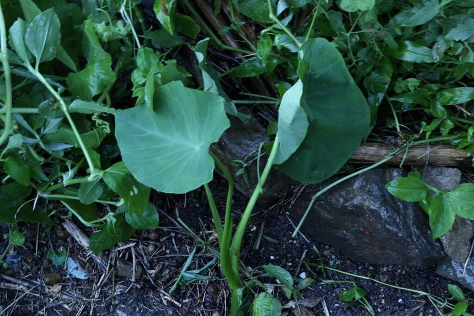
> If you measured the gray rock at 370,221 with a tape, what would you get along its longest side in cm?
Probably 27.6cm.
> Is the taro plant more than 80cm in width? Answer yes or no.
no
> I'm wondering how far the large green taro leaf at 327,114 is from the vine stem at 359,172. [cm]
Roughly 15.7cm in a straight line.
> Along the viewing direction, how far away is the taro plant in cm?
104.8cm or so.
